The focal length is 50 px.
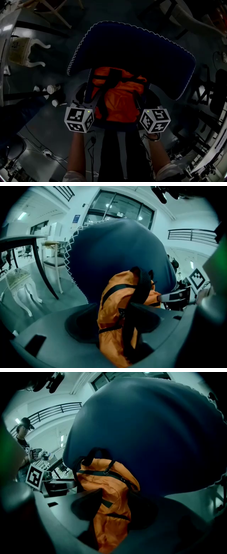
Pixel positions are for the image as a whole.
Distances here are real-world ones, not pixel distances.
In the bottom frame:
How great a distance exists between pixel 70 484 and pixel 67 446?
6.78 inches

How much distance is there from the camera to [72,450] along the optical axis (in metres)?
0.187

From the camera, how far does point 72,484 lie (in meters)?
0.145

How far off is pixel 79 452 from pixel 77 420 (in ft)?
0.395

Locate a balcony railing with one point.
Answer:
(53, 411)

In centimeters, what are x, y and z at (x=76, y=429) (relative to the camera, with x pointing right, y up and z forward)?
(-14.0, 12.3, 15.1)

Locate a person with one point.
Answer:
(25,443)

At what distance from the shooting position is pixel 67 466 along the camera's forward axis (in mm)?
222

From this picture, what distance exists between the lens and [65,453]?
7.87 inches

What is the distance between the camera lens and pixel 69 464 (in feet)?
0.711

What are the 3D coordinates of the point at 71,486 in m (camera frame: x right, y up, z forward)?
(-0.141, -0.076, 0.139)

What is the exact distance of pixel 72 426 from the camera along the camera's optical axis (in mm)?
161

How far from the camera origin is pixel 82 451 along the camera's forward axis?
16.0 centimetres

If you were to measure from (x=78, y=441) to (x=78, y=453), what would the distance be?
0.146 feet

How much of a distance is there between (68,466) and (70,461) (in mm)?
45

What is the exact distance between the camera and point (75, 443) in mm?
168
